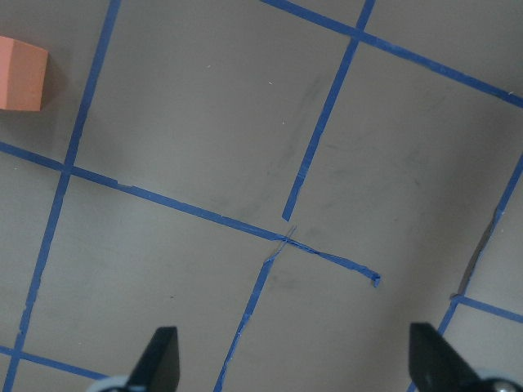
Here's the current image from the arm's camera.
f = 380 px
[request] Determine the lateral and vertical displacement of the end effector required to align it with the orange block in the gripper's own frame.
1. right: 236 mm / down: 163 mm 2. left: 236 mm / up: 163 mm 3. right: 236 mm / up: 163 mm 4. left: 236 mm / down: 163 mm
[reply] 2.
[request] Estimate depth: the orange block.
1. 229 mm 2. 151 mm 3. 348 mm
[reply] 3.
